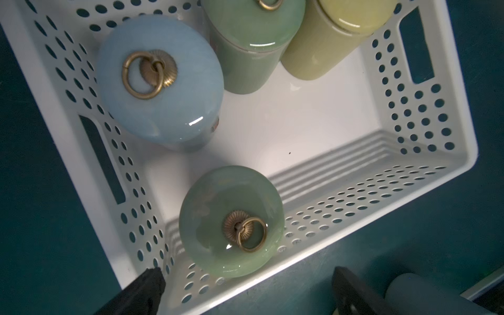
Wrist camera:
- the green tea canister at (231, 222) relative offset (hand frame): left: 1 cm, then up: 0 cm, then forward: 3 cm
